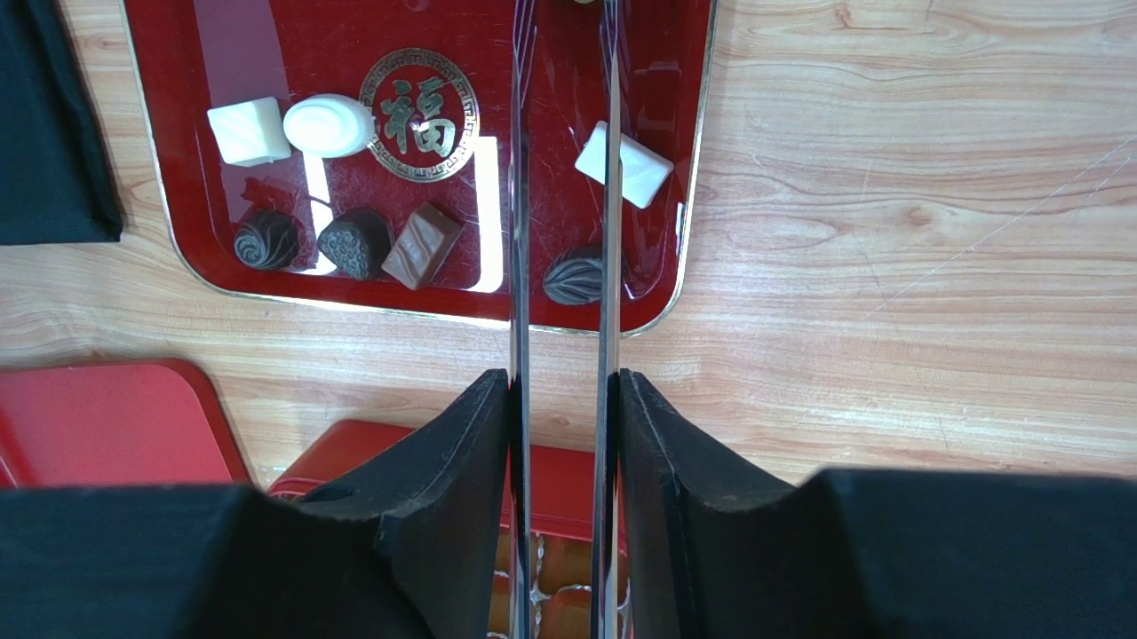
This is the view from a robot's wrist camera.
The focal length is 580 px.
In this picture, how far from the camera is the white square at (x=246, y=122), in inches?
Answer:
9.7 inches
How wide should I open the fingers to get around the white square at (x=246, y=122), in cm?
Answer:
2.8 centimetres
